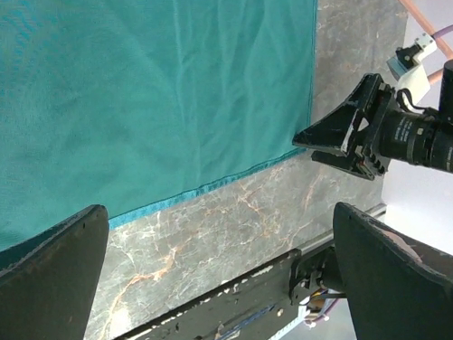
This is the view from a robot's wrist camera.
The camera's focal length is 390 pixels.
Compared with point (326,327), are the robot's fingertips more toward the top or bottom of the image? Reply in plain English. The robot's fingertips are nearer the top of the image than point (326,327).
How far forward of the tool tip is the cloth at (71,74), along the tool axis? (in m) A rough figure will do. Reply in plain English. The approach-axis offset between the TCP and the cloth at (71,74) is 0.13 meters.
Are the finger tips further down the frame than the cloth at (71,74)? Yes.
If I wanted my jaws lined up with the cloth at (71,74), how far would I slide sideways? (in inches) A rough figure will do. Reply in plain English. The left/right gap between the gripper fingers and the cloth at (71,74) measures 4 inches left.
